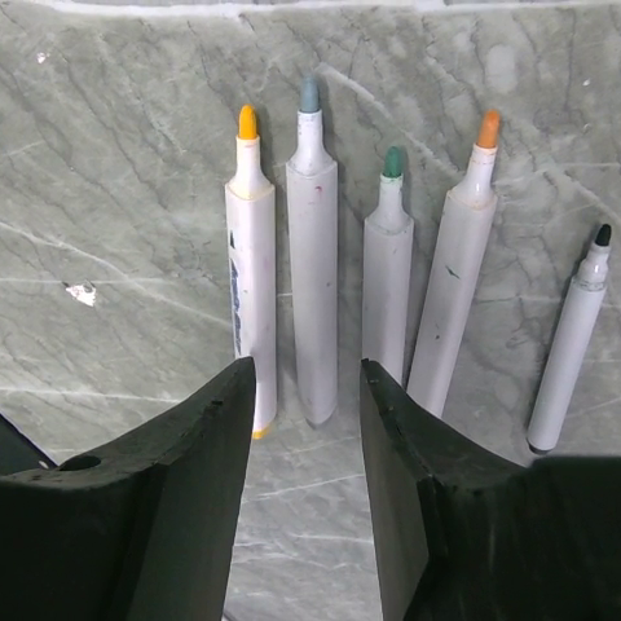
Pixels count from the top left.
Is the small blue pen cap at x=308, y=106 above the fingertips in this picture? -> Yes.
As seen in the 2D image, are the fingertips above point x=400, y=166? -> No.
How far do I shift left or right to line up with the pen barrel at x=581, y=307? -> I'd say 7.6 cm to the right.
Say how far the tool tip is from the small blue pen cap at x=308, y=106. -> I estimate 7.2 cm.
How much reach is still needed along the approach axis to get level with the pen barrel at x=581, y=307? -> Around 0.8 cm to go.
